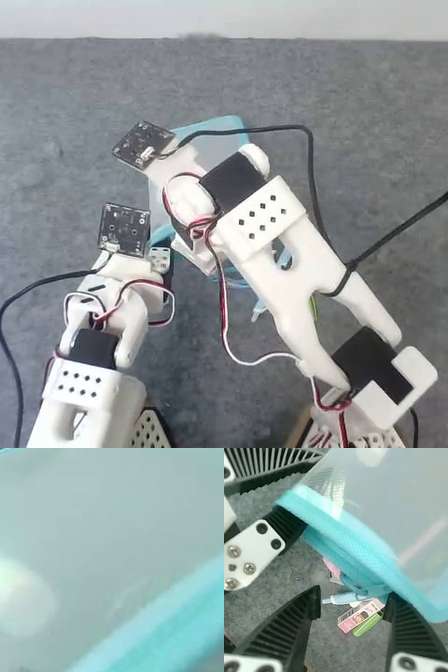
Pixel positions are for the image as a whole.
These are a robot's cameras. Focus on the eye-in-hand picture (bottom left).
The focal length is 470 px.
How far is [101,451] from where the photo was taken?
0.930ft

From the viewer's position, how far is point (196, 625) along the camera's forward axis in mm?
89

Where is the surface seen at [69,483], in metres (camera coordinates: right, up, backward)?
(-0.023, 0.042, -0.260)

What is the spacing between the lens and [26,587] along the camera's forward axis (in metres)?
0.201

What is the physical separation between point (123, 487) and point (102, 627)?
3.81 inches

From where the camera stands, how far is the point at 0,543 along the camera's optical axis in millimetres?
222

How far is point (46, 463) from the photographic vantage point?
27.7cm

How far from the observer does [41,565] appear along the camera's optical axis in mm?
212

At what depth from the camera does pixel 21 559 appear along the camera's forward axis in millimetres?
214

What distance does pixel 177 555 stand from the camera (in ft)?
0.729

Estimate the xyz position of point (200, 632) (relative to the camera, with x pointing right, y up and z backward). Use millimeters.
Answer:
(16, -13, -88)

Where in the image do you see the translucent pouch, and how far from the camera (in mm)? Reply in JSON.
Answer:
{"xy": [134, 533], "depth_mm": 232}
